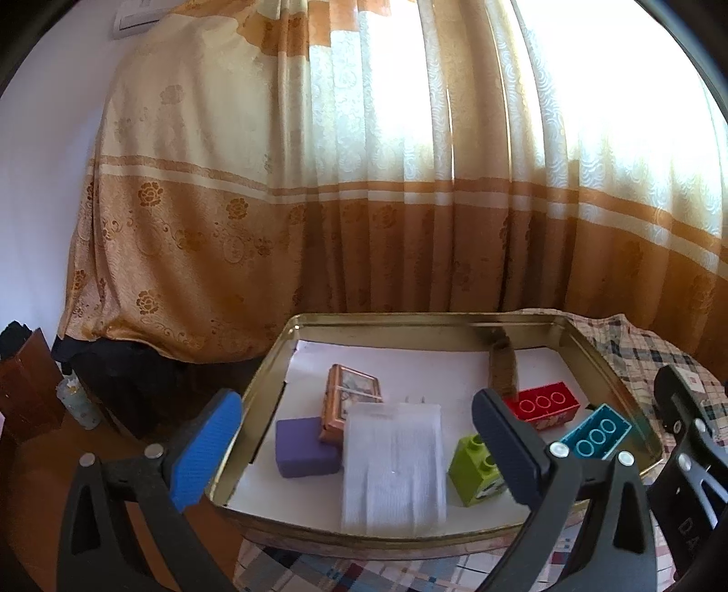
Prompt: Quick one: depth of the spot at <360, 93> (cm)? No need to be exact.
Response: 73 centimetres

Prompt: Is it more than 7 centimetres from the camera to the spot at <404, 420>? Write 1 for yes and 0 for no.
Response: 1

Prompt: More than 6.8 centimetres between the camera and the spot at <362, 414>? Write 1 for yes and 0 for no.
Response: 1

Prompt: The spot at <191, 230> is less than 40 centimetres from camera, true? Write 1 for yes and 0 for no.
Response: 0

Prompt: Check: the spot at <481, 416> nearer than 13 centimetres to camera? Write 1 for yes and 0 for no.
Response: 1

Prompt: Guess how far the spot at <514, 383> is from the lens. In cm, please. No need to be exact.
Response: 19 centimetres

